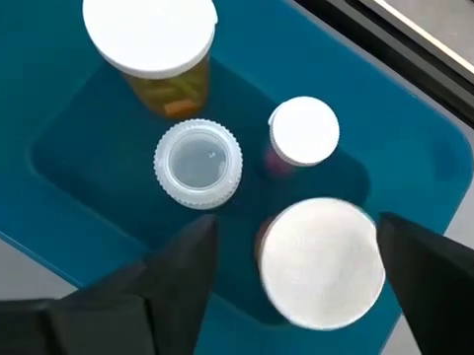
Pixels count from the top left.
**How far do I shift left or right to line up with the white-capped bottle at pixel (320,261)?**
6 millimetres to the right

**How far do I shift left or right to line up with the blue bin at pixel (424,169)?**
56 millimetres to the right

**Looking down the gripper's axis, how far ahead of the tips is the blue bin at pixel (424,169)?**
39 millimetres

